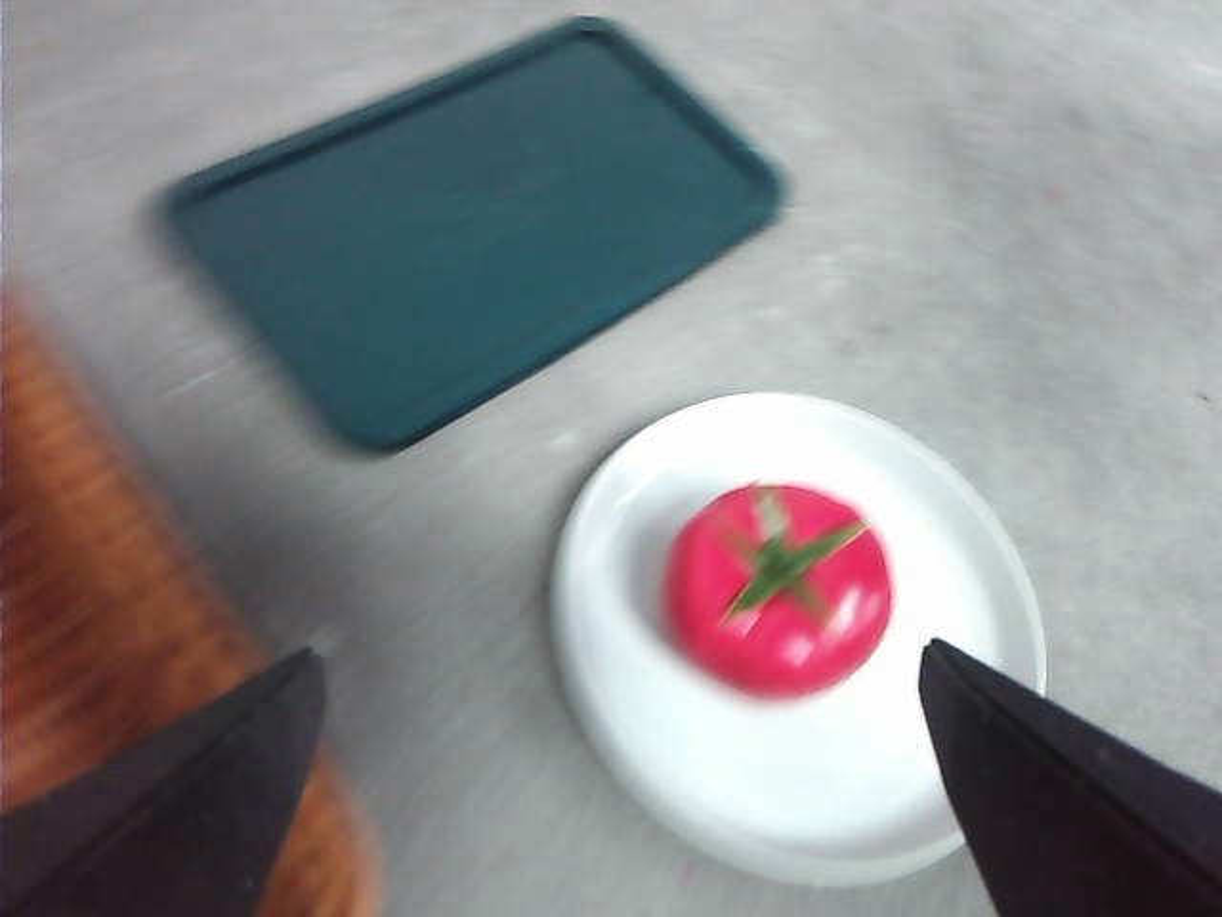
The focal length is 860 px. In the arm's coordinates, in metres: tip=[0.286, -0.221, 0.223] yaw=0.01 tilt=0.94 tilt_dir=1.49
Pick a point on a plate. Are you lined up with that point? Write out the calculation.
Plate: pixel (816, 791)
Where the gripper would land, going straight down: (561, 874)
Error right in the image: about 0.090 m
Error up in the image: about 0.027 m
Image right, in the arm's axes = (cos(yaw), sin(yaw)) = (cos(0.01), sin(0.01)) = (1.000, 0.010)
Image up, in the arm's axes = (-sin(yaw), cos(yaw)) = (-0.010, 1.000)
Move = error right * image right + error up * image up = 0.090 * (1.000, 0.010) + 0.027 * (-0.010, 1.000) = (0.090, 0.028) m
Target = tip + move = (0.286, -0.221) + (0.090, 0.028) = (0.376, -0.193) m
Distance to move = sqrt(0.090^2 + 0.028^2) = 0.094 m
Lined up (within 0.02 m)? 0.094 >= 0.02, so no
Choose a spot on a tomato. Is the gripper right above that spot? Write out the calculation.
Tomato: pixel (778, 583)
Where the gripper would land, going straight down: (561, 874)
Error right in the image: about 0.067 m
Error up in the image: about 0.079 m
Image right, in the arm's axes = (cos(yaw), sin(yaw)) = (cos(0.01), sin(0.01)) = (1.000, 0.010)
Image up, in the arm's axes = (-sin(yaw), cos(yaw)) = (-0.010, 1.000)
Move = error right * image right + error up * image up = 0.067 * (1.000, 0.010) + 0.079 * (-0.010, 1.000) = (0.066, 0.080) m
Target = tip + move = (0.286, -0.221) + (0.066, 0.080) = (0.352, -0.141) m
Distance to move = sqrt(0.066^2 + 0.080^2) = 0.104 m
Lined up (within 0.02 m)? 0.104 >= 0.02, so no
